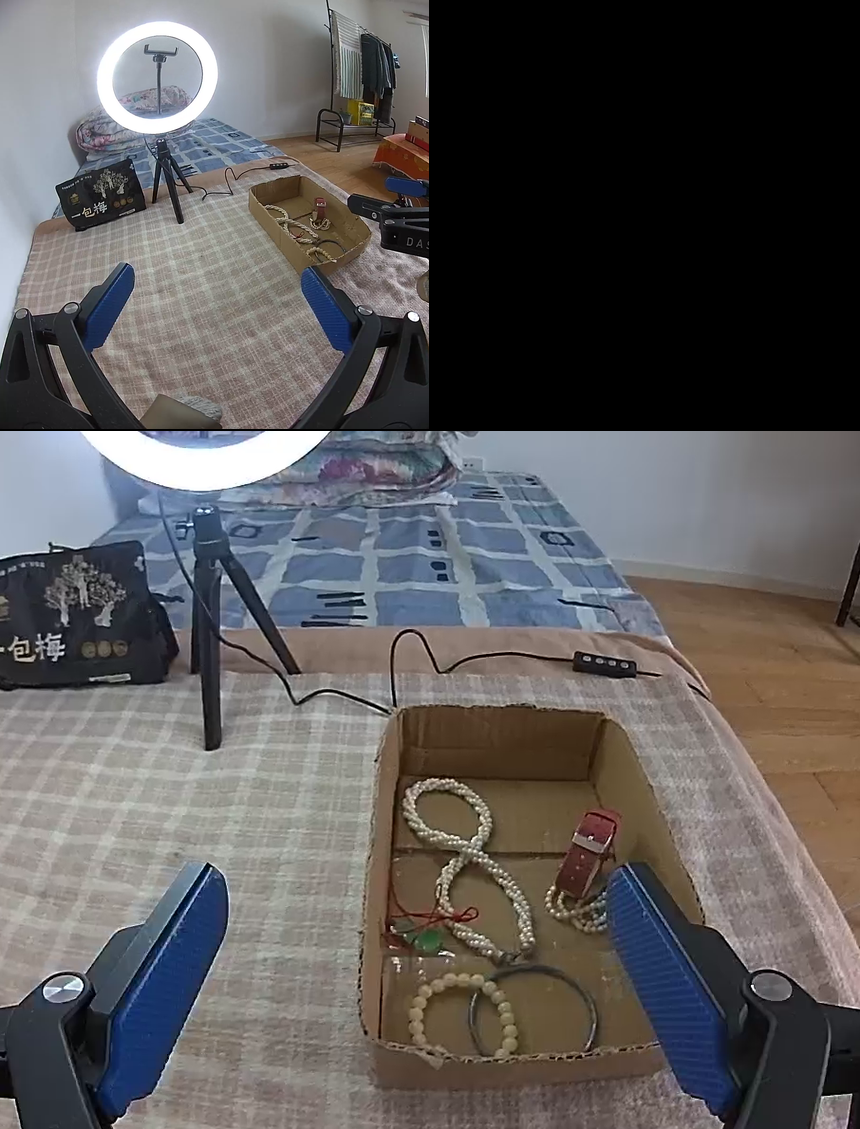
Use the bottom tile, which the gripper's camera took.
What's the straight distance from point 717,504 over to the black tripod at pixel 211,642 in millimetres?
1666 mm
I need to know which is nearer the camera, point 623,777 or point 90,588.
point 623,777
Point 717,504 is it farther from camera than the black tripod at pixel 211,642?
yes
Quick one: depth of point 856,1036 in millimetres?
64 mm
